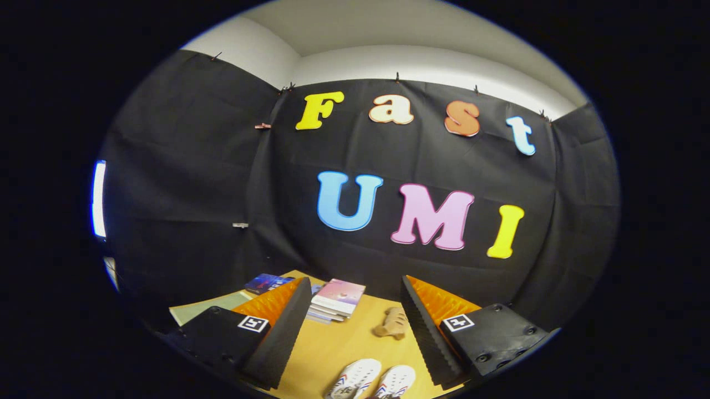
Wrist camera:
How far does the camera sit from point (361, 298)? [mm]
758 millimeters
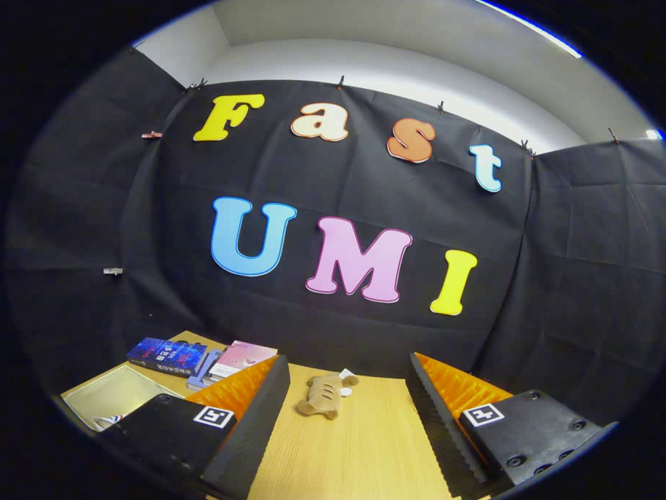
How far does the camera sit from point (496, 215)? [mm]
883 millimeters
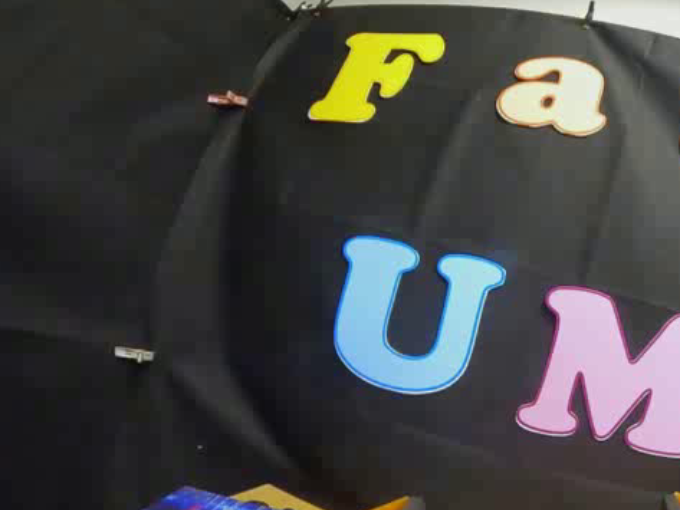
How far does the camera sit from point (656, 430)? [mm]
642 millimeters
